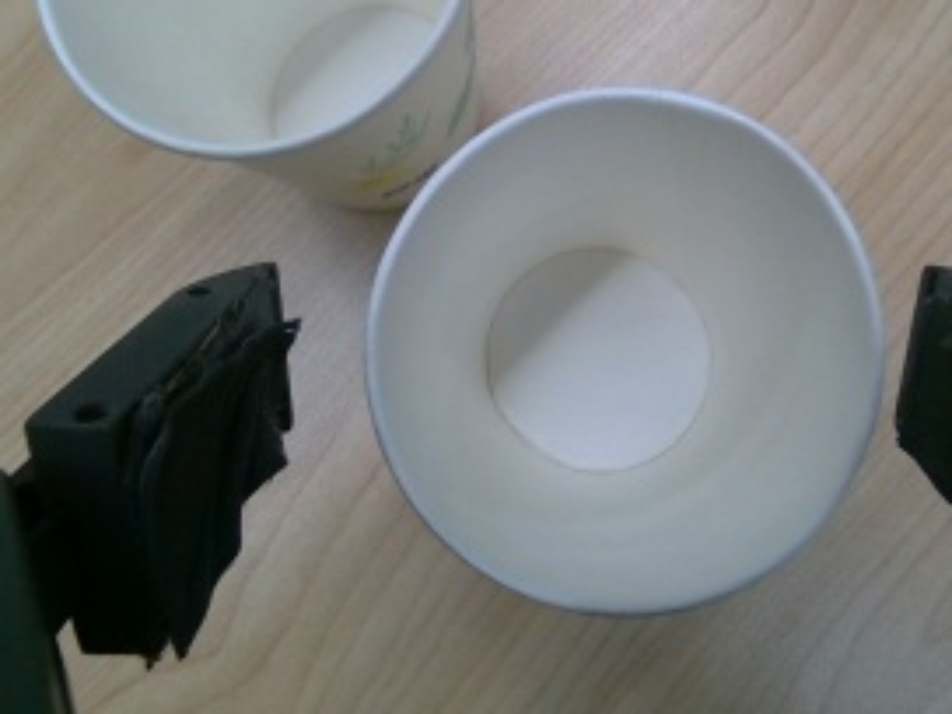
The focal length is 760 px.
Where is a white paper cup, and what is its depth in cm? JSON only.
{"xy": [628, 323], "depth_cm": 18.3}
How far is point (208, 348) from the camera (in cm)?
7.7
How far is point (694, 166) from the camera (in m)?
0.128
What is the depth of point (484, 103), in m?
0.193
